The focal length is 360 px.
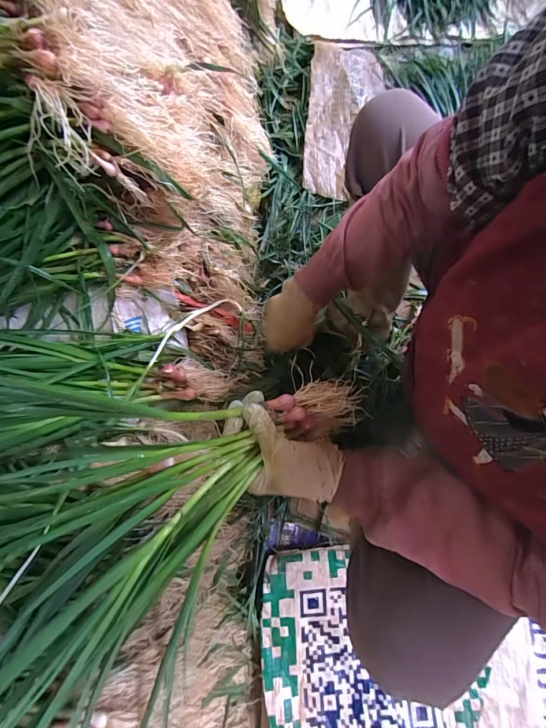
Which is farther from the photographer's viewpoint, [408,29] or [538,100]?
[408,29]

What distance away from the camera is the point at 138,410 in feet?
1.136

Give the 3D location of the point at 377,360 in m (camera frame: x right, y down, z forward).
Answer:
(0.217, -0.014, 0.746)

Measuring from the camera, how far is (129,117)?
362 mm

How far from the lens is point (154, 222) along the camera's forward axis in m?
0.471

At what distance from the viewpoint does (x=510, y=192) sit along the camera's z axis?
24.9 cm

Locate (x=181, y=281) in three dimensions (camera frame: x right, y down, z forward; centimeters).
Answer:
(-13.8, -12.8, 52.8)

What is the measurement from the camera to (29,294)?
48.0 centimetres

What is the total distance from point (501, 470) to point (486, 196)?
201 millimetres

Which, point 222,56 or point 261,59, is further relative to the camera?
point 261,59

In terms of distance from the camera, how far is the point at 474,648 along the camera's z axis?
342mm

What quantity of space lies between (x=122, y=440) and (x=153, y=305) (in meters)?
0.195

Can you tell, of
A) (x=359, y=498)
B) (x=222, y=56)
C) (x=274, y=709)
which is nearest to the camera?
(x=359, y=498)

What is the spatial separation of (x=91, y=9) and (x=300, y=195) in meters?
0.512

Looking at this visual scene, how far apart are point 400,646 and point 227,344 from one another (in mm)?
442

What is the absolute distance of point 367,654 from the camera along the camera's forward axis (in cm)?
34.9

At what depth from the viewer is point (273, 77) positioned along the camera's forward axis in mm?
821

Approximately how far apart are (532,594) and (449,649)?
4.05 inches

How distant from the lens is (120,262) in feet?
1.561

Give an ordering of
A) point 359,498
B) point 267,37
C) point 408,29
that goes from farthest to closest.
point 408,29 → point 267,37 → point 359,498

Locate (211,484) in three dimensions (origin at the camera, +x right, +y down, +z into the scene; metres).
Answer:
(-0.056, 0.107, 0.337)

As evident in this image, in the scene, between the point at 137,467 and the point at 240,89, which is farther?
the point at 240,89

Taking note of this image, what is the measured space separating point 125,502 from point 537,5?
5.289 ft
